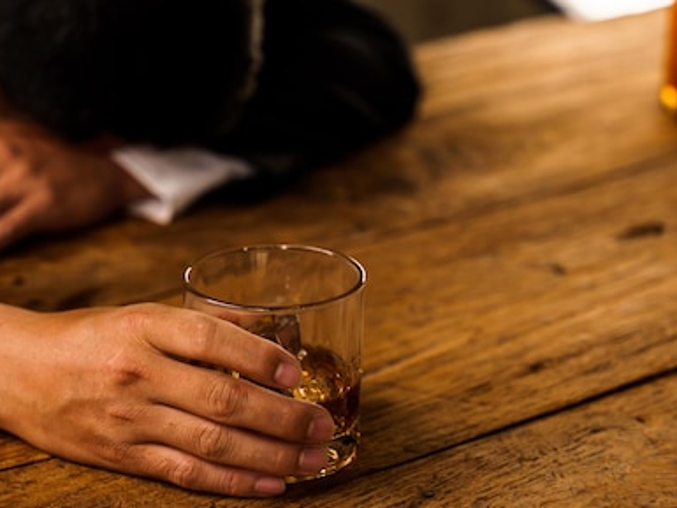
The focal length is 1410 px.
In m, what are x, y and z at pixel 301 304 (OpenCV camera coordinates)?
(-0.02, 0.03, 0.91)

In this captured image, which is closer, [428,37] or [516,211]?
[516,211]

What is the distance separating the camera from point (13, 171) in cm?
135

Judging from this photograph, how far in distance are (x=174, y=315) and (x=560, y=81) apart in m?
1.01

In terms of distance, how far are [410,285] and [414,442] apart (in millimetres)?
273

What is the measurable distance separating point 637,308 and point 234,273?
1.22ft

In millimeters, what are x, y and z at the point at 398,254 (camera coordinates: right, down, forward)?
(54, 0, 1283)

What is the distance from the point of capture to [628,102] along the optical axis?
5.55 feet

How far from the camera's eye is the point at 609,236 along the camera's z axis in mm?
1316

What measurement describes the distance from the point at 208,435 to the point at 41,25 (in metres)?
0.49

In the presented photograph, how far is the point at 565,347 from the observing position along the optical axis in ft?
3.59

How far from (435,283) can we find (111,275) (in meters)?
0.29

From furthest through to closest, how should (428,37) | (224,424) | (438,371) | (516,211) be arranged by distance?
(428,37)
(516,211)
(438,371)
(224,424)

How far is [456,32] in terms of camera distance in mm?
3084

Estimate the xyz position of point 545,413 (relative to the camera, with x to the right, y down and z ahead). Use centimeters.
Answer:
(15, 11, 99)

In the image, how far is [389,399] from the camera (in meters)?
1.02

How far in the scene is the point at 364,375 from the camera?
1061 millimetres

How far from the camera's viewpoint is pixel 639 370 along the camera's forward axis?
3.46 feet

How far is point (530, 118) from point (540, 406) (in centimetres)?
70

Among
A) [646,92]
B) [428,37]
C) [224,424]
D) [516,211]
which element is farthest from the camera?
[428,37]

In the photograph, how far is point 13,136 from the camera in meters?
1.38

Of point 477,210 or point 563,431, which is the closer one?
point 563,431

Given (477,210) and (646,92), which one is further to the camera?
(646,92)
